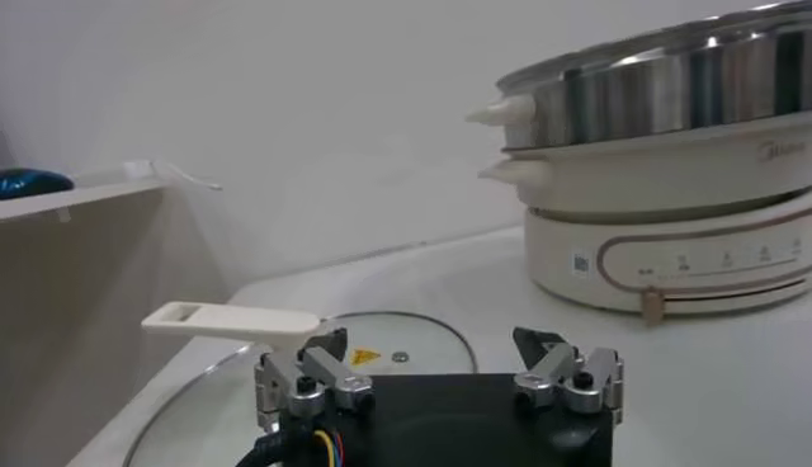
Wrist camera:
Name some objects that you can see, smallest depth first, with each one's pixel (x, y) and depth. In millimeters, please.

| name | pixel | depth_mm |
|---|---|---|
| white electric cooker | [656, 174] | 310 |
| glass pot lid | [211, 421] | 352 |
| blue object | [14, 183] | 513 |
| white shelf | [130, 178] | 702 |

